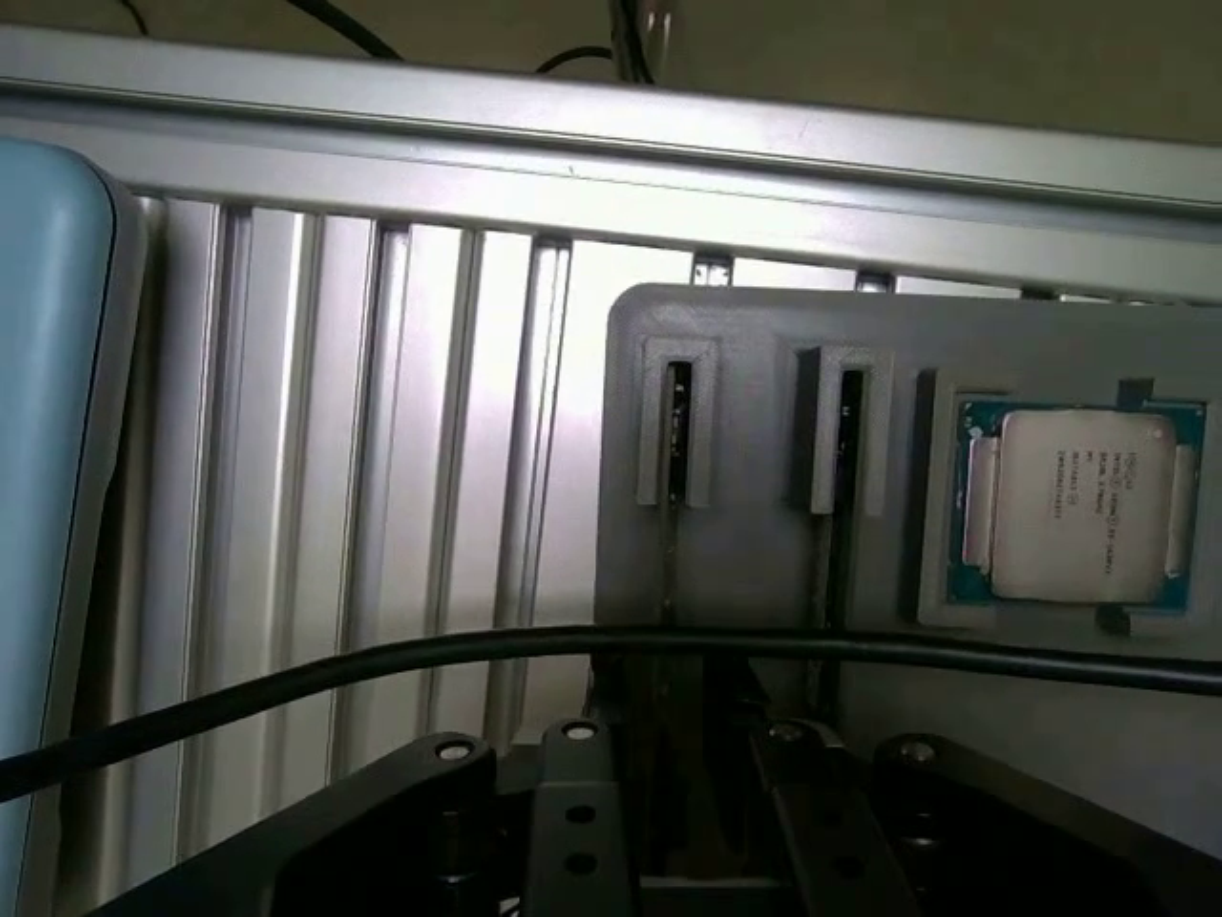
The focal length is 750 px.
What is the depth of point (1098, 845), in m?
0.08
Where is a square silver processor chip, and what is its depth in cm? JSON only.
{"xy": [1083, 476], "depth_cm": 16.2}
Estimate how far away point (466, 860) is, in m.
0.10
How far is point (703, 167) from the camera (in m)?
0.18
